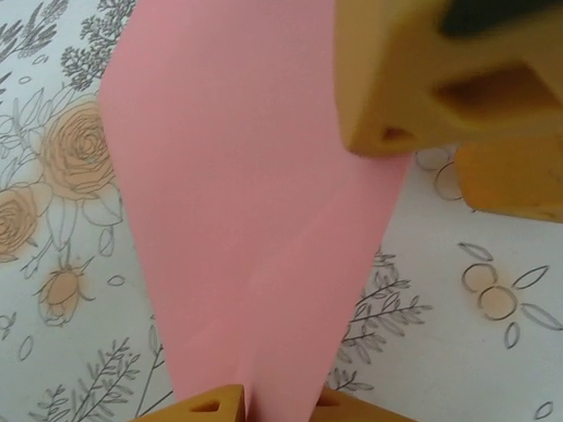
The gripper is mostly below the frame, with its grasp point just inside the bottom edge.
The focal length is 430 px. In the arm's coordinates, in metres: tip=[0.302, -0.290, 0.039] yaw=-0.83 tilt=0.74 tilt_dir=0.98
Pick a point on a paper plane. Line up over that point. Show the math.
Paper plane: pixel (240, 178)
Spot straight below the gripper: (264, 403)
Offset right in the image ≈ -0.008 m
Offset up in the image ≈ 0.058 m
Image right, in the arm's axes = (cos(yaw), sin(yaw)) = (cos(-0.83), sin(-0.83)) = (0.675, -0.738)
Image up, in the arm's axes = (-sin(yaw), cos(yaw)) = (0.738, 0.675)
Move = offset right × image right + offset up × image up = -0.008 × (0.675, -0.738) + 0.058 × (0.738, 0.675) = (0.037, 0.045) m
Goal = tip + move = (0.302, -0.290) + (0.037, 0.045) = (0.339, -0.245) m
Distance to move = √(0.037² + 0.045²) = 0.058 m
Lined up to begin with (within 0.02 m)? 0.058 ≥ 0.02, so no
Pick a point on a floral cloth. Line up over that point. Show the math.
Floral cloth: pixel (11, 222)
Spot straight below the gripper: (264, 403)
Offset right in the image ≈ -0.104 m
Offset up in the image ≈ 0.060 m
Image right, in the arm's axes = (cos(yaw), sin(yaw)) = (cos(-0.83), sin(-0.83)) = (0.675, -0.738)
Image up, in the arm's axes = (-sin(yaw), cos(yaw)) = (0.738, 0.675)
Move = offset right × image right + offset up × image up = -0.104 × (0.675, -0.738) + 0.060 × (0.738, 0.675) = (-0.026, 0.117) m
Goal = tip + move = (0.302, -0.290) + (-0.026, 0.117) = (0.276, -0.173) m
Distance to move = √((-0.026)² + 0.117²) = 0.120 m
Lined up to begin with (within 0.02 m)? 0.120 ≥ 0.02, so no
